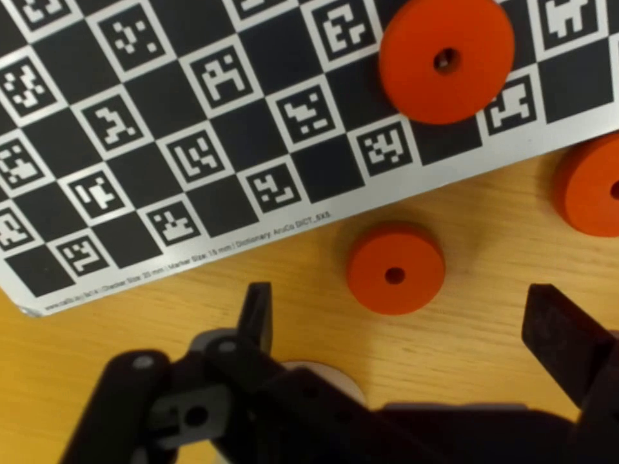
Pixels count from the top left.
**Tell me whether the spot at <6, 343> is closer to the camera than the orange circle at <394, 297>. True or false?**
false

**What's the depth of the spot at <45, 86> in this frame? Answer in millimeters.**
Close to 151 millimeters.

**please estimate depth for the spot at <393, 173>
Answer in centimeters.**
Its depth is about 16.1 centimeters.

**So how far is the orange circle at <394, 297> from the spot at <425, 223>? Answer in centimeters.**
That's roughly 3.0 centimeters.

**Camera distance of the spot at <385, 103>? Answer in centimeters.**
Estimated at 15.0 centimeters.

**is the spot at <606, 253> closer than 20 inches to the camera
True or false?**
true

